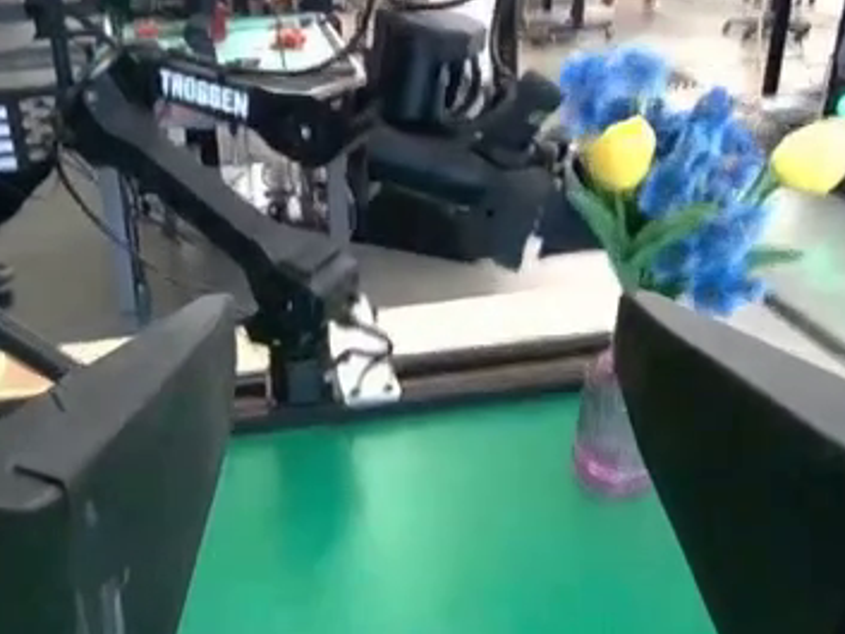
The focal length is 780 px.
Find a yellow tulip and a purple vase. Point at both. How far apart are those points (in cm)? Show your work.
Yellow tulip: pixel (618, 151), depth ~ 44.7 cm
Purple vase: pixel (606, 458), depth ~ 60.5 cm
Gap across the image ~ 23.3 cm
Depth gap = 60.5 - 44.7 = 15.8 cm
Total distance = sqrt(gap across the image**2 + depth gap**2) = sqrt(23.3**2 + 15.8**2) = 28.2 cm
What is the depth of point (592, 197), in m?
0.474
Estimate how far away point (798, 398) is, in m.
0.073
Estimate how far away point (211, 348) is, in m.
0.090
